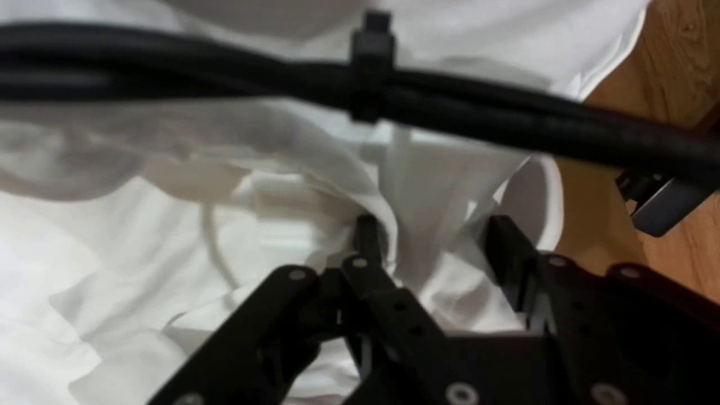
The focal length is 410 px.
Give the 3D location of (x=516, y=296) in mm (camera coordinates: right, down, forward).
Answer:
(51, 31, 138)

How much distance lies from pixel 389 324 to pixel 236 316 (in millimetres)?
38

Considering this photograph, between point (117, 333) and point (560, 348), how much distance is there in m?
0.184

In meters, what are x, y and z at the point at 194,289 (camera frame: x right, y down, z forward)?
(-0.073, 0.038, 0.180)

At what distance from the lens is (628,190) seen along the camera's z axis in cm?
69.6

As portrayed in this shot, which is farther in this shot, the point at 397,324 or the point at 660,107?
the point at 660,107

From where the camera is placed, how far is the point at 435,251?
0.163 metres

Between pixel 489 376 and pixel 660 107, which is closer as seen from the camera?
pixel 489 376

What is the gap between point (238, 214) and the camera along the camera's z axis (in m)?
0.171

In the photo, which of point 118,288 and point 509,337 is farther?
point 118,288

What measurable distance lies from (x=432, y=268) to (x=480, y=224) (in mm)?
25

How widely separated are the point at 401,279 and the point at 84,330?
14.3 cm

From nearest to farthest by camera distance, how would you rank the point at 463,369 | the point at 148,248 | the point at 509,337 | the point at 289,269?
1. the point at 463,369
2. the point at 509,337
3. the point at 289,269
4. the point at 148,248

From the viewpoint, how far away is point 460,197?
6.20 inches

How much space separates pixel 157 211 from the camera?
16.6 cm

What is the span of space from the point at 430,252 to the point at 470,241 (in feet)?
0.053

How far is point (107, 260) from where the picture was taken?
6.80 inches

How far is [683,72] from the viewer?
637 mm

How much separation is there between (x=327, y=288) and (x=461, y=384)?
0.190 feet

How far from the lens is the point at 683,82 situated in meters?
0.644

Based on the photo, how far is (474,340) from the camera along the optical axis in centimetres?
9.5

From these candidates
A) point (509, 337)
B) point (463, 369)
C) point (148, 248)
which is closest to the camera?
point (463, 369)

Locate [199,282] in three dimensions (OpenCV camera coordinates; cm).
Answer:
(-7.1, 3.4, 17.9)
